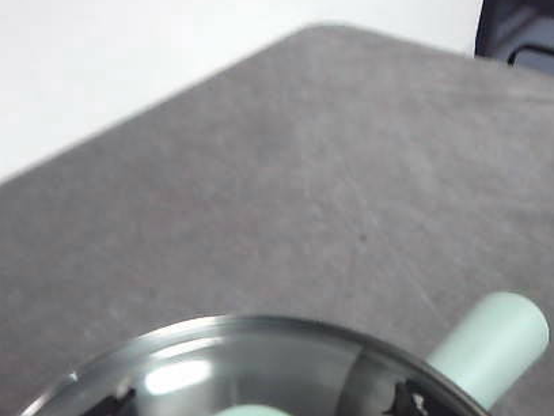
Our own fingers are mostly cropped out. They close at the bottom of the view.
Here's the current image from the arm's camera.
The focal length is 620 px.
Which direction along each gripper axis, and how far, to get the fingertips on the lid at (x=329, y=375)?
0.8in right, 1.7in down, 3.1in forward

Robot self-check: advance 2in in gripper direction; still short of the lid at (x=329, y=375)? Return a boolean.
true

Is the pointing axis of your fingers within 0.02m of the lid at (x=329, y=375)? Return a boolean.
false

